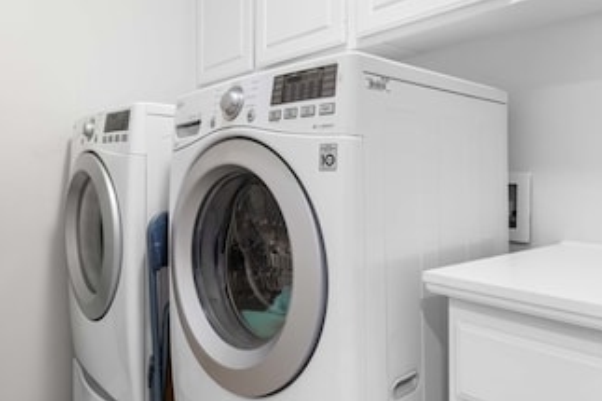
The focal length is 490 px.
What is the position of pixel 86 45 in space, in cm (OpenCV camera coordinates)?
(-92, -67, 207)

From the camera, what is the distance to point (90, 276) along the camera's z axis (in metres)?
1.74

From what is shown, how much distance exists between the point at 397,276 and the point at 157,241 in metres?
0.73

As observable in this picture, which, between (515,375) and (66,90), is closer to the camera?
(515,375)

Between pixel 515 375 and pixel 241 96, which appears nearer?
pixel 515 375

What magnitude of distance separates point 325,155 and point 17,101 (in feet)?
5.17

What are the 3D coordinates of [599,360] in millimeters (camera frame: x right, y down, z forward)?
(423, 226, 706)

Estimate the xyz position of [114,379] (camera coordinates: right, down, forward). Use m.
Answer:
(-0.57, 0.55, 1.52)

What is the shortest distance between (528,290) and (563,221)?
0.70 meters

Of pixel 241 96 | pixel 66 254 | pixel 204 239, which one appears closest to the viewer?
pixel 241 96

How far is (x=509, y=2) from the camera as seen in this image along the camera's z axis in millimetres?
1146

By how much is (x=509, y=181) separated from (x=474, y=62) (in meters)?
0.40

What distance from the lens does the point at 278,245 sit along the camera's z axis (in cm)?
111

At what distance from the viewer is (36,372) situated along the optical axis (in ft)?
6.51

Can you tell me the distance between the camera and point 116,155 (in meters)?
1.49

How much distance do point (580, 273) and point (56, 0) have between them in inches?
82.4

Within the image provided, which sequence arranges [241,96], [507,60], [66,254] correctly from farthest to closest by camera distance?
[66,254] → [507,60] → [241,96]

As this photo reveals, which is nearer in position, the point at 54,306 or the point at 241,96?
the point at 241,96

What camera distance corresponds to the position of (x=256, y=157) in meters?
1.00

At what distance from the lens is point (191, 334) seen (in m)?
1.18

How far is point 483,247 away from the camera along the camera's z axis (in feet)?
4.10

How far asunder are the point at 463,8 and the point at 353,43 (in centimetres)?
39

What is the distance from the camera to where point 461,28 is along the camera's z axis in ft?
4.45
